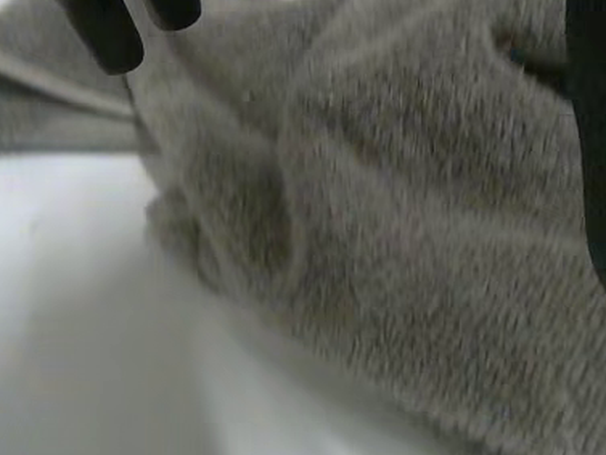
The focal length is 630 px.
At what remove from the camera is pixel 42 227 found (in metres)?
0.252

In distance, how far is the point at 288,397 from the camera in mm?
186

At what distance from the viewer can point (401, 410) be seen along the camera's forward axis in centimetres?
18.1

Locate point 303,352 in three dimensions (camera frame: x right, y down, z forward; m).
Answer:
(0.000, 0.039, 0.198)

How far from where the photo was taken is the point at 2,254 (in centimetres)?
24.0

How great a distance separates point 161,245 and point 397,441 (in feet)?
0.380

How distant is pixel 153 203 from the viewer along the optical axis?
0.846ft

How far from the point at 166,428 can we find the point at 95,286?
0.219 feet

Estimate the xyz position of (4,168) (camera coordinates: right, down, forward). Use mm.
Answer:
(-130, -26, 285)

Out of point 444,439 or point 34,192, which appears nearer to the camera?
point 444,439

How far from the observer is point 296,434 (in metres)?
0.176

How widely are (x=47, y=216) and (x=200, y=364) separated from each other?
0.339 ft

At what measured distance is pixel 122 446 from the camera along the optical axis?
0.576 feet

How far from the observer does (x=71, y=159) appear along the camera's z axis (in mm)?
290

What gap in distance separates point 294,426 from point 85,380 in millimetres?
64

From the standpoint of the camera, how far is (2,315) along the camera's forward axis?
8.47 inches

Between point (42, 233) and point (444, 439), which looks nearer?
point (444, 439)

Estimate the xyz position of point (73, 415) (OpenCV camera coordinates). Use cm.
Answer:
(-6.4, 5.2, 18.4)

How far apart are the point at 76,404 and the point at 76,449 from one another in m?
0.015

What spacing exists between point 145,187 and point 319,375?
12.3cm
